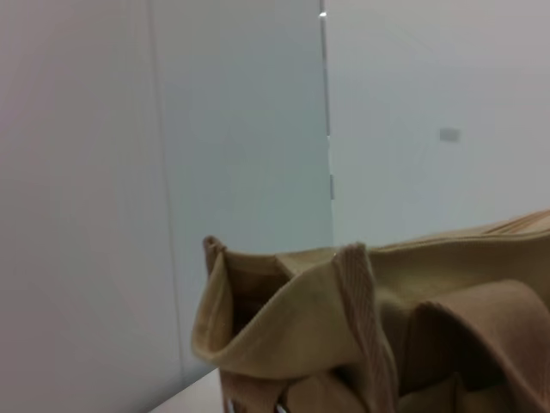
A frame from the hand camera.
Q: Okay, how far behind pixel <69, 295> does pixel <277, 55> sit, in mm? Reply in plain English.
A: It's 306 millimeters deeper.
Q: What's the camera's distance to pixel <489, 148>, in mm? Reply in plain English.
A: That's 838 millimeters.
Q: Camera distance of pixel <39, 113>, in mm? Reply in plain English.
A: Roughly 475 millimeters.
